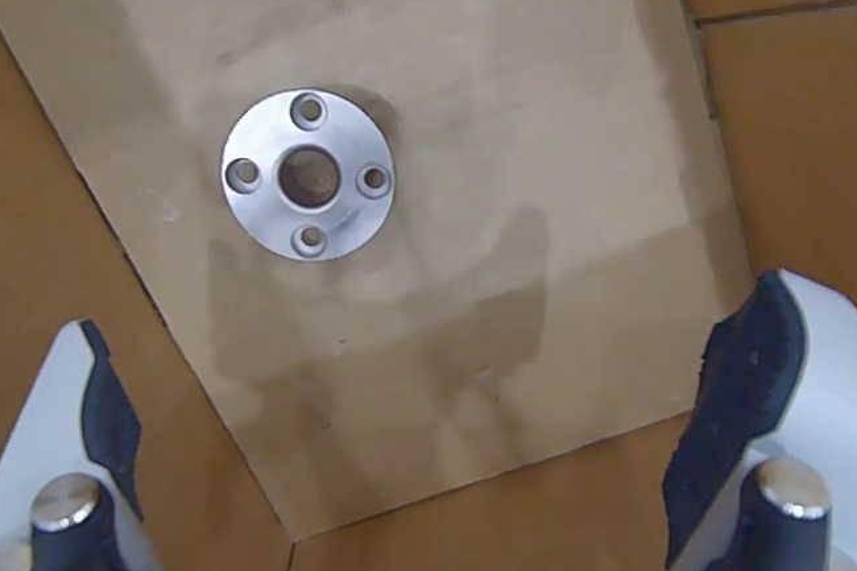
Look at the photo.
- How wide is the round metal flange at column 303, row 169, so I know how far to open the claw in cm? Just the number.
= 5.5
